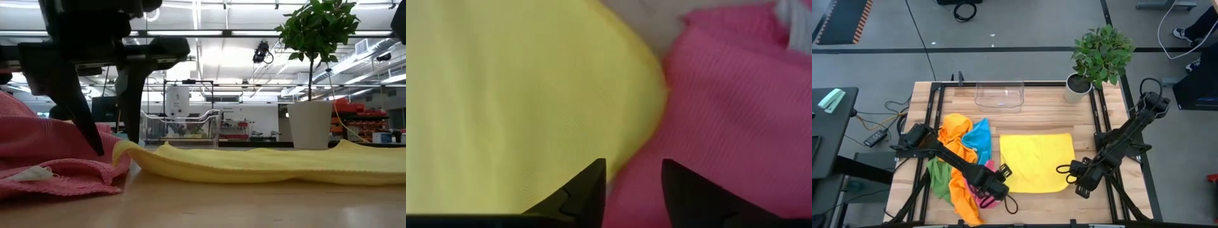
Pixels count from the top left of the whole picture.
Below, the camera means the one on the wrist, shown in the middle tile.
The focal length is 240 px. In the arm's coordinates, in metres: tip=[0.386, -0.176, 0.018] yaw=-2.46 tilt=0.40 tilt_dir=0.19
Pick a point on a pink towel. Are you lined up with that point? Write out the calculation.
Pink towel: at (747, 122)
Going straight down, the gripper lands at: (647, 161)
Error right in the picture ~ 0.045 m
Error up in the picture ~ 0.022 m
Picture right, in the arm's axes = (cos(yaw), sin(yaw)) = (cos(-2.46), sin(-2.46)) = (-0.777, -0.630)
Picture up, in the arm's axes = (-sin(yaw), cos(yaw)) = (0.630, -0.777)
Move = error right * picture right + error up * picture up = 0.045 * (-0.777, -0.630) + 0.022 * (0.630, -0.777) = (-0.021, -0.045) m
New position = tip + move = (0.386, -0.176) + (-0.021, -0.045) = (0.365, -0.221) m
Length of the move = sqrt((-0.021)**2 + (-0.045)**2) = 0.050 m
Lined up (within 0.02 m)? 0.050 >= 0.02, so no
